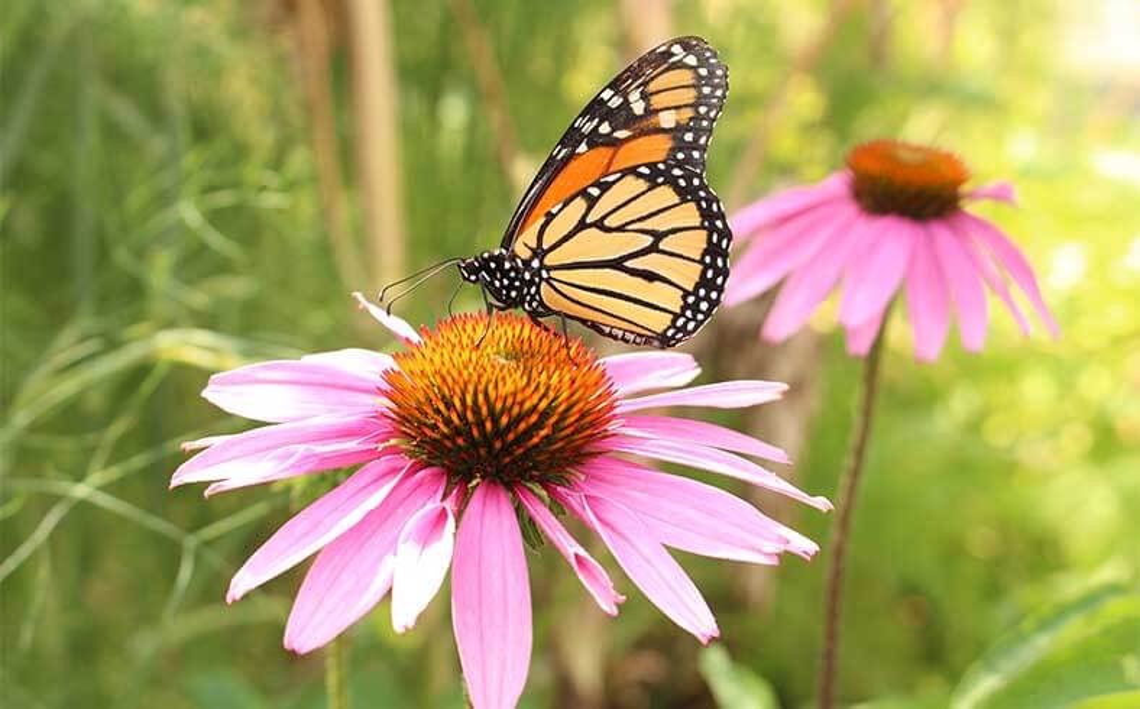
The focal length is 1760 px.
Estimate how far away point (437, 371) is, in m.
0.301
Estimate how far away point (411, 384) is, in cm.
29.9
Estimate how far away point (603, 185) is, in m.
0.358
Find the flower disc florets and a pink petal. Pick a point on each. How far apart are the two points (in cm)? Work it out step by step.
Flower disc florets: pixel (498, 401), depth ≈ 29.5 cm
Pink petal: pixel (693, 512), depth ≈ 28.2 cm
Gap in the image plane ≈ 3.6 cm
Depth gap = 29.5 − 28.2 = 1.3 cm
Distance = √(gap in the image plane² + depth gap²) = √(3.6² + 1.3²) = 3.8 cm
